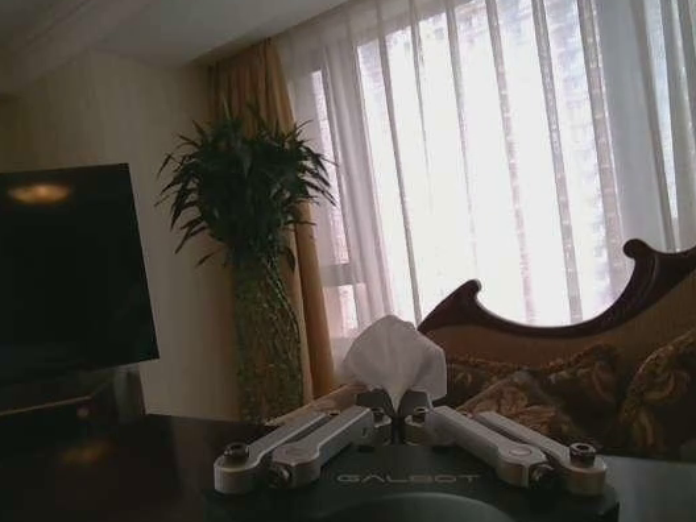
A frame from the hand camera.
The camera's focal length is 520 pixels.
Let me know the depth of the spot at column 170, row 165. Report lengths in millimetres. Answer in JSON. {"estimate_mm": 2830}
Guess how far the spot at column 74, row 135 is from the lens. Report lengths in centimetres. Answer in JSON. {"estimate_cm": 269.7}
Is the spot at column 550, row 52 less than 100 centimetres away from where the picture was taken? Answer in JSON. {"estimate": false}
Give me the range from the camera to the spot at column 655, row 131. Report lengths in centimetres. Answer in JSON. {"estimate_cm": 196.7}
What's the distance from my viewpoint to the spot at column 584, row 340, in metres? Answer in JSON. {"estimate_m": 1.585}
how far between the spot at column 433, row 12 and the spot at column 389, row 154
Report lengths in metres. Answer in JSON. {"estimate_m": 0.686}
